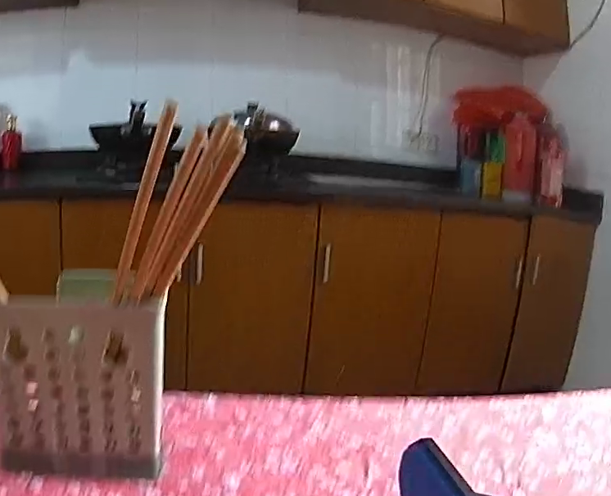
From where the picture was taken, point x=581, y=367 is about 1.805 meters away.
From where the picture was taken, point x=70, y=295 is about 0.342 meters away.
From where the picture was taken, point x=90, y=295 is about 0.343 meters away.
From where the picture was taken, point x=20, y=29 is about 1.660 meters away.
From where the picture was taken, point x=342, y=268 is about 1.546 meters away.
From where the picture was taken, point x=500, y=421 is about 0.487 meters away.
